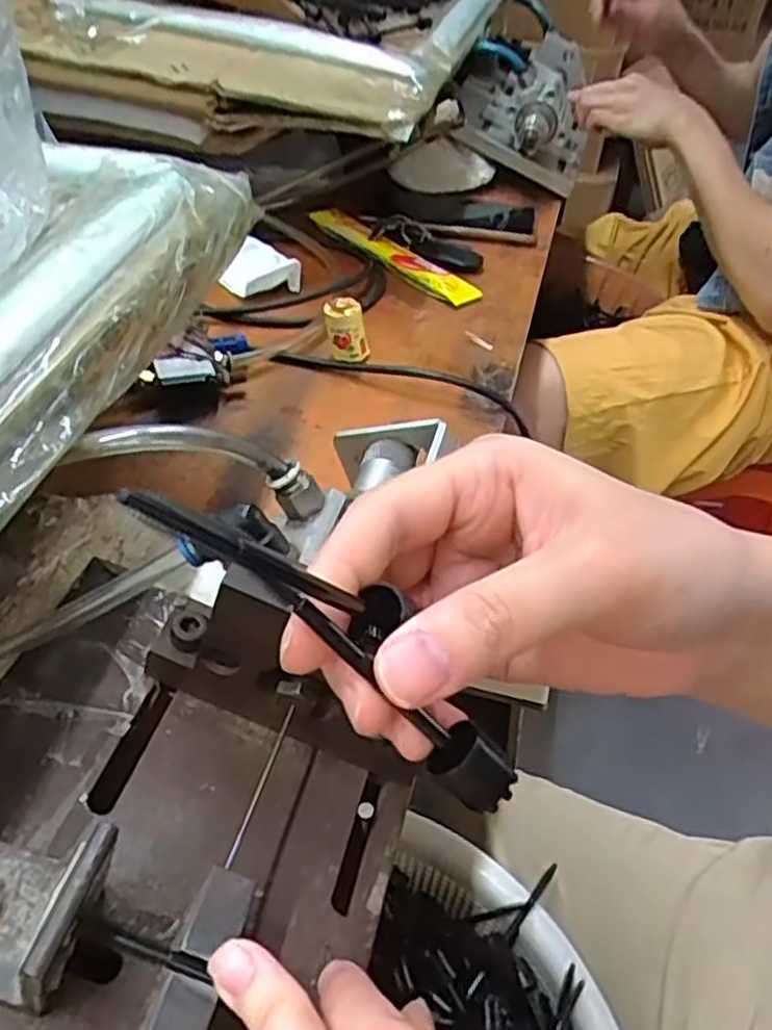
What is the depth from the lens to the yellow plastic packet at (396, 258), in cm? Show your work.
Edge pixels: (312, 211), (475, 303)
Real size parallel to the image plane: about 16.5 cm
Apparent size = sqrt((475 - 312)^2 + (303 - 211)^2) = 187 px
Focal length: about 750 px
Depth = focal length * real size / apparent size = 750 * 16.5 / 187 = 66.2 cm
